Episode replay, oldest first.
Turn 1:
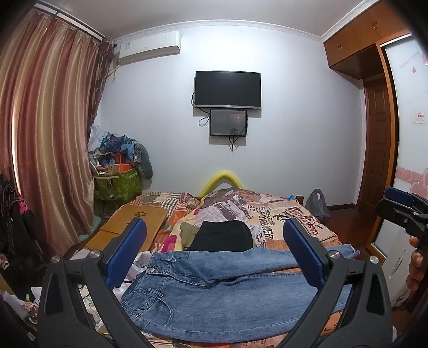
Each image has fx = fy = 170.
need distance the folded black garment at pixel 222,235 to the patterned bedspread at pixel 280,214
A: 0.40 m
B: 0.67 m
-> A
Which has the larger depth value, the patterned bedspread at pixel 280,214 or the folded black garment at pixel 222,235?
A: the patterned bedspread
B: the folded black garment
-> A
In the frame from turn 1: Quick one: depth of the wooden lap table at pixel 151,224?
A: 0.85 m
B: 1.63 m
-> A
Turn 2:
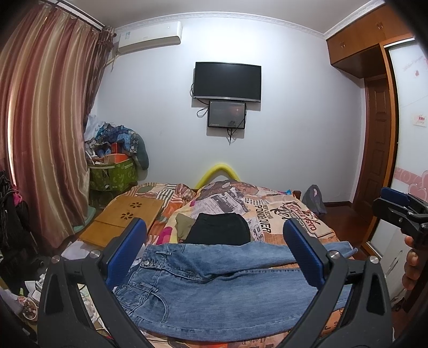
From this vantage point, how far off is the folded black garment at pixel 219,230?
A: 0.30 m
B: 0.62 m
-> B
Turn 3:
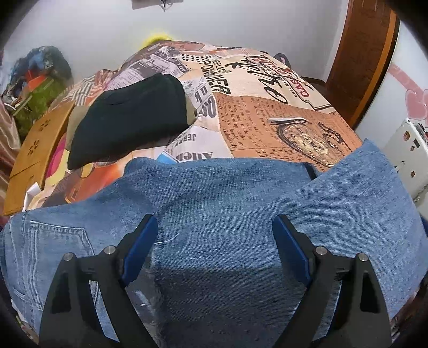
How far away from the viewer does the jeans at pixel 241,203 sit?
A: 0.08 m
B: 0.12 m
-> B
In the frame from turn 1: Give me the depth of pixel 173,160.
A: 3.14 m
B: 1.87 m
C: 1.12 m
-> B
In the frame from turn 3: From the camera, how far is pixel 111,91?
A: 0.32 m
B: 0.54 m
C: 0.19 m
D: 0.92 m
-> A
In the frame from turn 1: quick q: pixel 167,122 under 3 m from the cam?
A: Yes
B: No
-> A
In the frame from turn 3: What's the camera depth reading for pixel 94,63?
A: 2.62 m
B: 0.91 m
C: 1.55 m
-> B
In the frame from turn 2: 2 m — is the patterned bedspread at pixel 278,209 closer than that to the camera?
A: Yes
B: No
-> A
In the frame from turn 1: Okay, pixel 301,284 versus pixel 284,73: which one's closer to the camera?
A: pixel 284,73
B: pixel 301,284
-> B
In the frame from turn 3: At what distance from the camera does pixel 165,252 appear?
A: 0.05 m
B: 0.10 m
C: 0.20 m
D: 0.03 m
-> B
